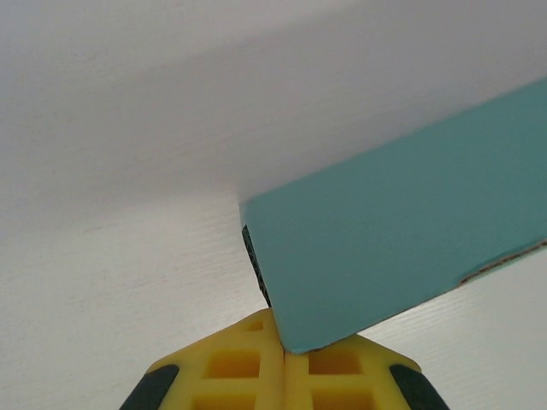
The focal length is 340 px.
<question>Estimate depth: the spot at [170, 121].</question>
<answer>17.1 centimeters</answer>
<question>Find the distance between the spot at [20, 345] and the camera.</question>
<answer>17.2 centimeters</answer>
<question>What's the camera's distance to the spot at [20, 61]?</question>
<answer>16.1 centimeters</answer>
<question>Less than 40 centimeters from the camera: is that where the spot at [148, 35] is?</question>
<answer>yes</answer>
<question>Distance of the spot at [137, 43] from the lens?</question>
<answer>16.6 centimeters</answer>
